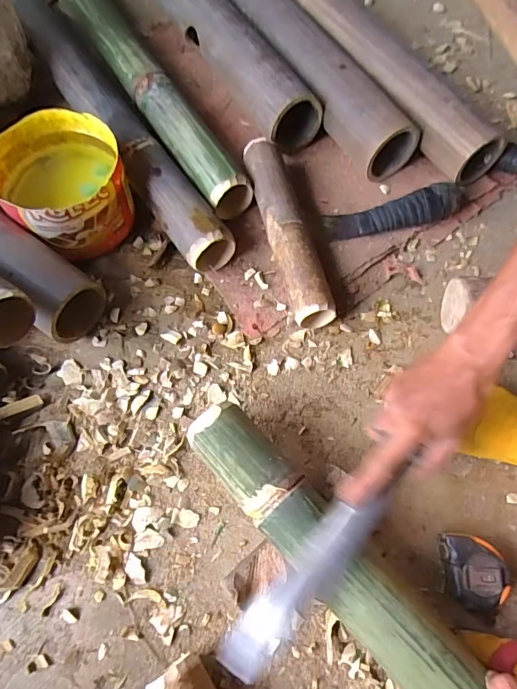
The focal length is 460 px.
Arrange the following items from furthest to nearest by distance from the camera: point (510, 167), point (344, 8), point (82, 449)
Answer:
point (344, 8) > point (510, 167) > point (82, 449)

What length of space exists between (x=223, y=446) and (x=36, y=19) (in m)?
0.70

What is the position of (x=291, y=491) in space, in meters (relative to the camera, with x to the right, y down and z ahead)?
(0.030, 0.133, 0.402)

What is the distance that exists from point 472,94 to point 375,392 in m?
0.51

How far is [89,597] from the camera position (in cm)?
44.0

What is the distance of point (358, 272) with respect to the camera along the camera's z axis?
58.4cm

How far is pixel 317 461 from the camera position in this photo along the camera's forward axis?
1.618ft

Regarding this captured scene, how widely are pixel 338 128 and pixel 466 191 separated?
192 mm

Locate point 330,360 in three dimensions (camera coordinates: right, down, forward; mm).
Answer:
(88, 21, 548)

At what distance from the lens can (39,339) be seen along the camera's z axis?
55.8cm

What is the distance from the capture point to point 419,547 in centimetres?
45.9

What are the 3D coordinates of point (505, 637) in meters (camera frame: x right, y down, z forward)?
(0.234, 0.278, 0.406)

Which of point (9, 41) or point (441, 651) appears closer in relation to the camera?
point (441, 651)

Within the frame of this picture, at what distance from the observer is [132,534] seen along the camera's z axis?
0.46 meters

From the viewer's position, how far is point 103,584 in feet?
1.45

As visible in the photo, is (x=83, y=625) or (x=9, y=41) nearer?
(x=83, y=625)

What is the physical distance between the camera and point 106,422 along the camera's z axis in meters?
0.51

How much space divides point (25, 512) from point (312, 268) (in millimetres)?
402

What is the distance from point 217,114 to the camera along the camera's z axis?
69.6cm

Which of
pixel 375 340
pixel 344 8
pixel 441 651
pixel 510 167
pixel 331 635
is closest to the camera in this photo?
pixel 441 651

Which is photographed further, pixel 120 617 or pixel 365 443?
pixel 365 443

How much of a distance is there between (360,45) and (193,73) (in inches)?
10.09

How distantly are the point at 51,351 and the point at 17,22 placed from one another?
459mm
